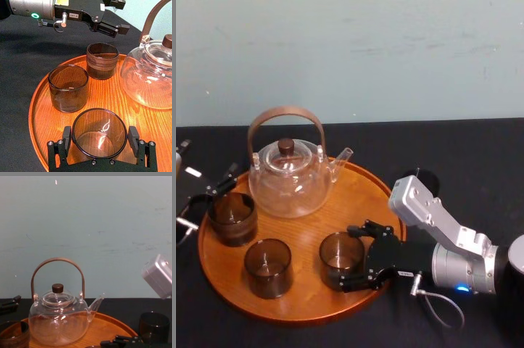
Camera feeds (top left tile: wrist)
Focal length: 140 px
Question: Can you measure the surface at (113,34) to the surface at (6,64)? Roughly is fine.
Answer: I'd say 26 cm.

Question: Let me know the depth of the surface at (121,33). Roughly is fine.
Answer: That's 29 cm.

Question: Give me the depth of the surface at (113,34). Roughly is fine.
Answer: Looks like 28 cm.

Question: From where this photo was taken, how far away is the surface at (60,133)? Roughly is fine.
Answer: The camera is 22 cm from the surface at (60,133).

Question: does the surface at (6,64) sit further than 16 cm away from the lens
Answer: Yes

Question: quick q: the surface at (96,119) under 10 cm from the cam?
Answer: No

